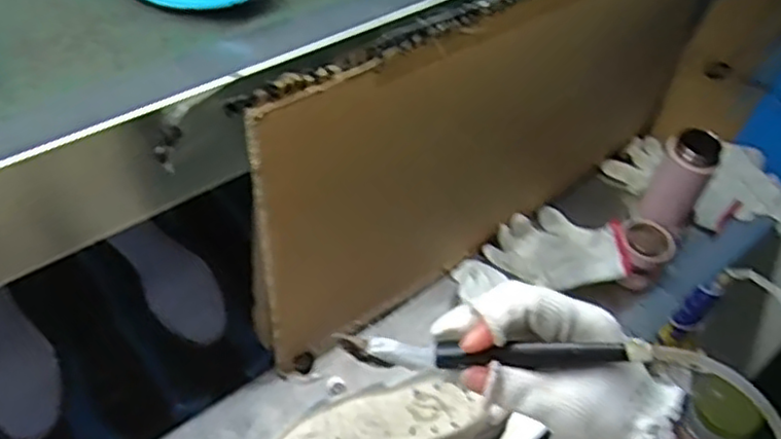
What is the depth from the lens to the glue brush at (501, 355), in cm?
37.5
